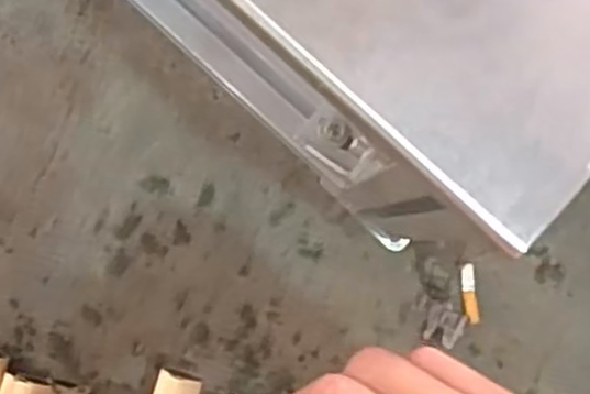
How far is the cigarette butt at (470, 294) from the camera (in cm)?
57.6
